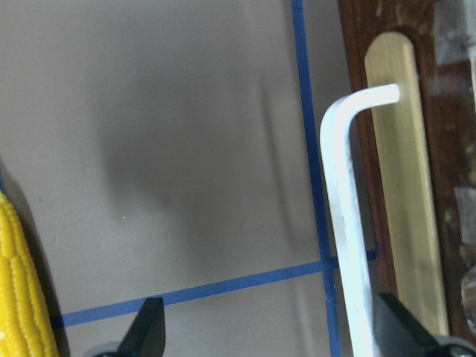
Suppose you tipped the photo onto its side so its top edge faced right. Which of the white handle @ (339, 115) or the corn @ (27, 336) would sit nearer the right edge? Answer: the white handle
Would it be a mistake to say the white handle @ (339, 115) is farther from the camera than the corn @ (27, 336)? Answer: yes
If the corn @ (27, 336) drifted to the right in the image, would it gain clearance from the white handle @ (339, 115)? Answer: no
